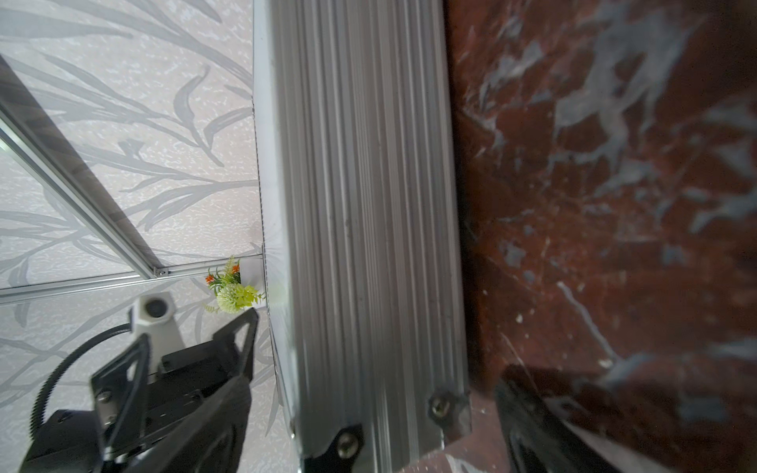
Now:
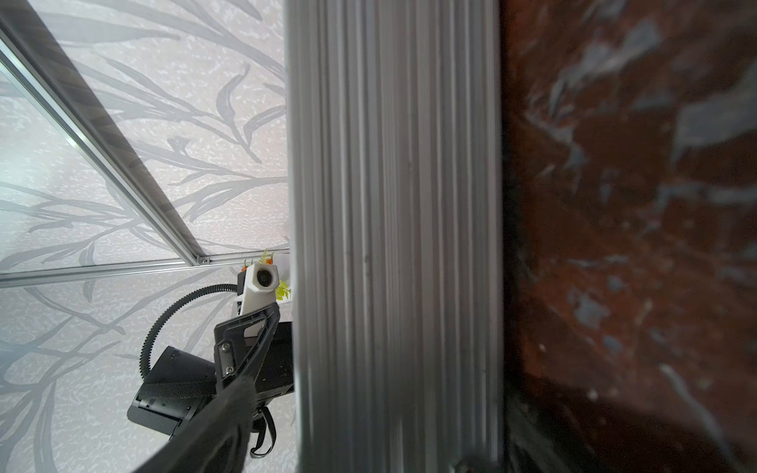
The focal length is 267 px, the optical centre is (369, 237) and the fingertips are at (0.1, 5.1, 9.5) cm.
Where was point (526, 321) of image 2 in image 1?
[473, 274]
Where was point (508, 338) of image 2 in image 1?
[464, 288]
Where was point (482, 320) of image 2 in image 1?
[445, 274]
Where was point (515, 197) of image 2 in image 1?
[459, 176]
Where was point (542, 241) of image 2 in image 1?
[480, 208]
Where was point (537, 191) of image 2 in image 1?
[475, 169]
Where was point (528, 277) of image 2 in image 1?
[472, 239]
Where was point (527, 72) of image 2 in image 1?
[463, 77]
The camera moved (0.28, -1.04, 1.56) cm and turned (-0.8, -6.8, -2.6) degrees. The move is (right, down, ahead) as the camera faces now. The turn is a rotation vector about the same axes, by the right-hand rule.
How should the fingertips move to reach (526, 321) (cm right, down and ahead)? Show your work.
Match in image 1: (473, 274)
Lens distortion: small
Without the rotation = (473, 274) rotated by (0.8, 6.8, 2.6) degrees = (509, 278)
Disparity in y = 278 - 321 = -43 px
Pixels from centre = 278 - 237 = 41 px
Depth = (focal length * move down - pixels from centre * move ahead) / disparity = (267 * (-1.04) - 41 * 1.56) / (-43) = (-277.68 - 63.96) / (-43) = -341.64 / (-43) = 7.9 cm
Right of the camera: about 4.7 cm
Down from the camera: about 2.3 cm
From the fingertips = (right, down, depth) - fingertips = (4.7, 2.3, 7.9) - (0.1, 5.1, 9.5) = (4.6, -2.8, -1.6) cm
Between the fingers? no
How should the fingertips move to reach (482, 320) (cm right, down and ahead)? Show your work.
Match in image 1: (445, 274)
Lens distortion: small
Without the rotation = (445, 274) rotated by (0.8, 6.8, 2.6) degrees = (479, 276)
Disparity in y = 276 - 320 = -44 px
Pixels from centre = 276 - 237 = 39 px
Depth = (focal length * move down - pixels from centre * move ahead) / disparity = (267 * (-1.04) - 39 * 1.56) / (-44) = (-277.68 - 60.84) / (-44) = -338.52 / (-44) = 7.7 cm
Right of the camera: about 3.3 cm
Down from the camera: about 2.2 cm
From the fingertips = (right, down, depth) - fingertips = (3.3, 2.2, 7.7) - (0.1, 5.1, 9.5) = (3.2, -2.9, -1.8) cm
Between the fingers? no
